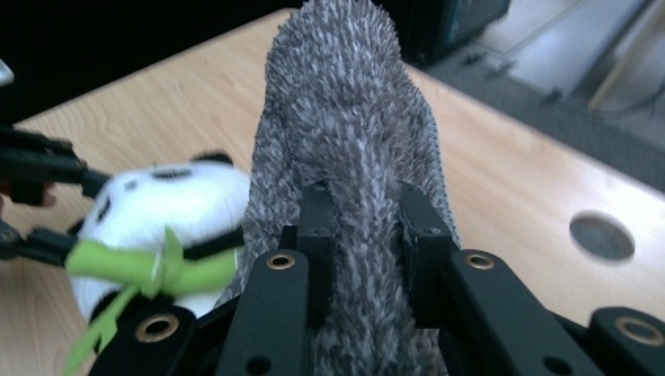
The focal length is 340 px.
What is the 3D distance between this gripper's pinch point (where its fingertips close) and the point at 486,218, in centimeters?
23.9

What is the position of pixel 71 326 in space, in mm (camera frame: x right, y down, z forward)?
(-203, 108, 265)

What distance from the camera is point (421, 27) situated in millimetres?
1443

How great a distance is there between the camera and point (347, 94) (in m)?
0.092

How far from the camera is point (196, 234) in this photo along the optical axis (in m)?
0.196

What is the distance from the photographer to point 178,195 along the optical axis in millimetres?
204

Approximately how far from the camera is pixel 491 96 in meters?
1.420

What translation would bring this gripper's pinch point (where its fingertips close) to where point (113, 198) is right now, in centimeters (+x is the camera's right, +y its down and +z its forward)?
(-14.2, -0.3, 9.6)

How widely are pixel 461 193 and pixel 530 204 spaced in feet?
0.205

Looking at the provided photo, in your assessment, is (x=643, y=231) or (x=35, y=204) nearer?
(x=35, y=204)

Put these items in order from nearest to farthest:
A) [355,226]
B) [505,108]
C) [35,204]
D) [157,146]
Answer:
[355,226] < [35,204] < [157,146] < [505,108]

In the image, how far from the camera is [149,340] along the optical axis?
0.054m

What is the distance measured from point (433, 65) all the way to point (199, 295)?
5.369 feet

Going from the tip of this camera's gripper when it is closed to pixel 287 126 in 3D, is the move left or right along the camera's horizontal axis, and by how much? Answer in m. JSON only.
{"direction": "left", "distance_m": 0.021}

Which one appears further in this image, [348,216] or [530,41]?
[530,41]

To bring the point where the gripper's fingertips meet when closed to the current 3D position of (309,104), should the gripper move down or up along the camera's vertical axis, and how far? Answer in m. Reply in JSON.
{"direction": "up", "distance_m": 0.032}

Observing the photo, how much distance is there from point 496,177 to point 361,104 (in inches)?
11.53

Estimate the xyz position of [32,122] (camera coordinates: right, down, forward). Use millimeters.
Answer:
(-371, -82, 420)

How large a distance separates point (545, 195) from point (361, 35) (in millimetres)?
303

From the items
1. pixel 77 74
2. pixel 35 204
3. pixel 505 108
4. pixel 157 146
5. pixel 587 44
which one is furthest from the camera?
pixel 587 44

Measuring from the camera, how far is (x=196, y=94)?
44.2cm

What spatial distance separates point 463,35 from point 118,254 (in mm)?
1772

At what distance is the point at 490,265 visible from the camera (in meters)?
0.070

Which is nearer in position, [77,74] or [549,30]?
[77,74]

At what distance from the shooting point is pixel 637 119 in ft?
4.272

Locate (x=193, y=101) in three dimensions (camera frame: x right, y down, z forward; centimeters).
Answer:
(-17.5, -11.2, 43.3)

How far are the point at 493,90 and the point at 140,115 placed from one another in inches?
56.19
